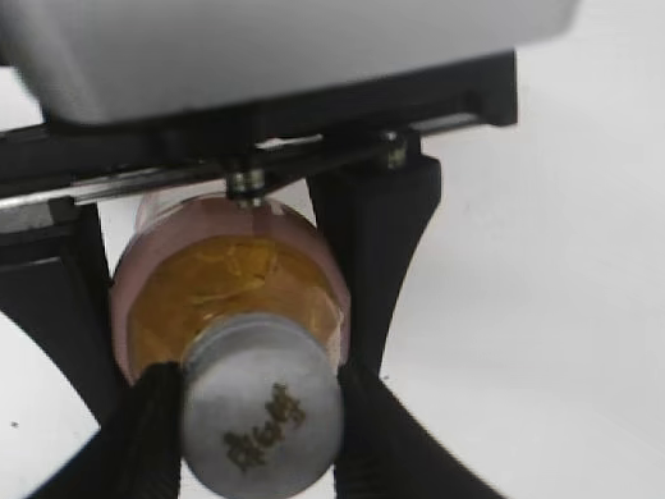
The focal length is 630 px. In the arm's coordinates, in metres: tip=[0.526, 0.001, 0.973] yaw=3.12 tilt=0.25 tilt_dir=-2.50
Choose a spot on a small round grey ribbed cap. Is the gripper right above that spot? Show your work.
Small round grey ribbed cap: pixel (261, 412)
Going straight down, the gripper lands at: (262, 415)
Gap right in the image ≈ -0.004 m
Gap up in the image ≈ 0.009 m
Image right, in the arm's axes = (cos(yaw), sin(yaw)) = (cos(3.12), sin(3.12)) = (-1.000, 0.022)
Image up, in the arm's axes = (-sin(yaw), cos(yaw)) = (-0.022, -1.000)
Move = gap right * image right + gap up * image up = -0.004 * (-1.000, 0.022) + 0.009 * (-0.022, -1.000) = (0.004, -0.009) m
Goal = tip + move = (0.526, 0.001) + (0.004, -0.009) = (0.530, -0.008) m
Distance to move = sqrt(0.004^2 + (-0.009)^2) = 0.010 m
Lined up (within 0.02 m)? 0.010 < 0.02, so yes
